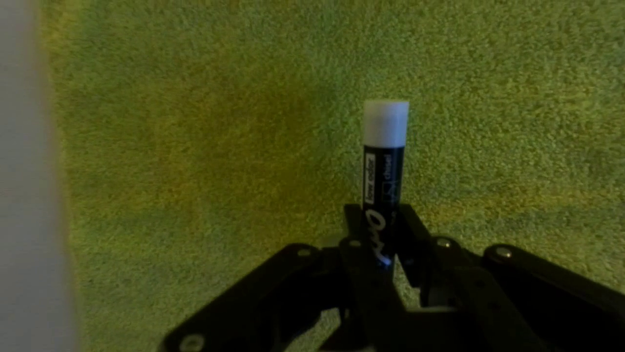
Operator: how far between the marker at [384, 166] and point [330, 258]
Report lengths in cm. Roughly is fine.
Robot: 5cm.
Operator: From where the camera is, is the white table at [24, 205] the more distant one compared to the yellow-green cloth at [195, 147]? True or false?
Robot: True.
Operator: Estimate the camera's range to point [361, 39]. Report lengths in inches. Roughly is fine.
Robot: 7in.
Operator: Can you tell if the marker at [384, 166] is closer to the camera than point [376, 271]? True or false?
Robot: False.
